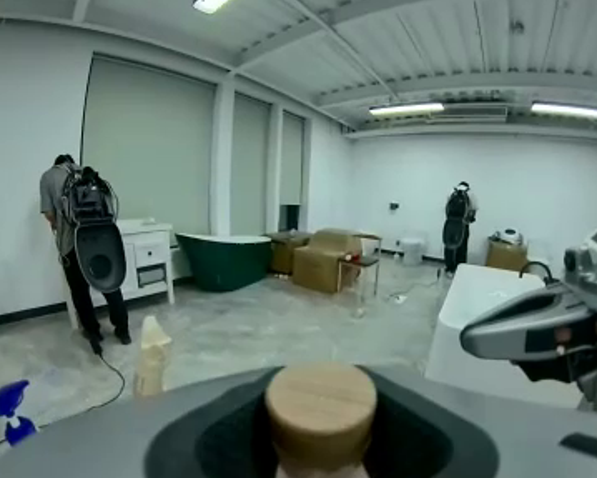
distance between point (481, 105) and point (491, 169) (m): 1.10
distance between point (498, 122) and point (145, 257) (m): 4.87
distance between point (293, 185) and point (429, 27) (m): 2.90
additional distance point (293, 185) beyond point (481, 105) (m): 1.34
point (429, 27) observed depth (m): 1.78
point (498, 122) depth estimate (m): 2.97
point (522, 237) distance from viewpoint (m): 3.13
range to point (145, 257) (m): 2.04
